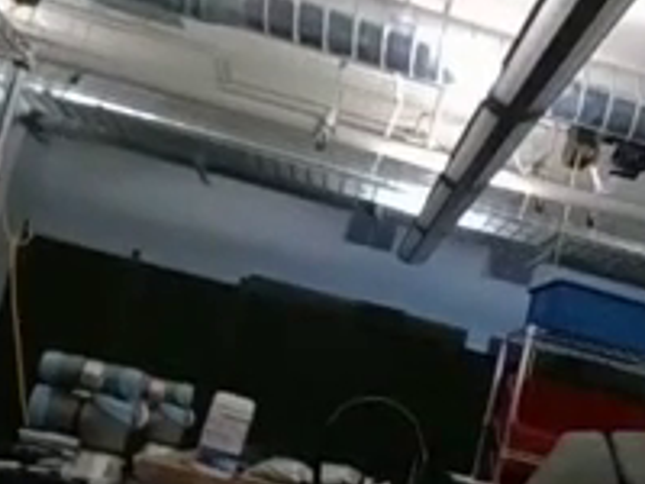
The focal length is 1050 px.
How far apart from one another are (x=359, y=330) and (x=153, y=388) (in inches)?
52.24

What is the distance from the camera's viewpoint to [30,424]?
9.297 feet

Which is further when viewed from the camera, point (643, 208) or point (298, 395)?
point (643, 208)

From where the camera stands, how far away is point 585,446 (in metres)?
0.099

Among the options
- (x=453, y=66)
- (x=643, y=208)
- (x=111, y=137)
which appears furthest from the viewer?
(x=111, y=137)

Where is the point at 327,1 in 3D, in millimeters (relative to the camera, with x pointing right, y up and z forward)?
(32, 831, 3712)

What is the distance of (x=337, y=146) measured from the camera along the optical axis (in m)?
4.929

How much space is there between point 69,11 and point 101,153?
81.6cm

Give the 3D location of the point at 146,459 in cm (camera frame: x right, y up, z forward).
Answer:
(-41.6, -53.4, 262.5)

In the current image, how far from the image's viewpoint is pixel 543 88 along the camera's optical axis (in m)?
3.259

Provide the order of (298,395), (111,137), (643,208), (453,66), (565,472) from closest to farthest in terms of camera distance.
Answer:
1. (565,472)
2. (453,66)
3. (298,395)
4. (643,208)
5. (111,137)

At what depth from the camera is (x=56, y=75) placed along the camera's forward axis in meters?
5.038

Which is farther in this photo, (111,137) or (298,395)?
(111,137)

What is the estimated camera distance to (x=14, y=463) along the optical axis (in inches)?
105.59

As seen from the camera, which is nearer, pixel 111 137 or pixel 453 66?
pixel 453 66

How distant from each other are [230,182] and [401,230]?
0.852 m

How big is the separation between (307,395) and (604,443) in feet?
12.842

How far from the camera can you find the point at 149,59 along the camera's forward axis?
485.4 cm

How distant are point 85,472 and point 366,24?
6.025 ft

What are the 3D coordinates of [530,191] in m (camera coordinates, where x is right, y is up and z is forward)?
(0.974, 0.232, 4.788)

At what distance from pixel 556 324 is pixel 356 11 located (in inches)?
50.86

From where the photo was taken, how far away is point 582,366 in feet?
11.468

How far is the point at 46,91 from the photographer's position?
5051 millimetres
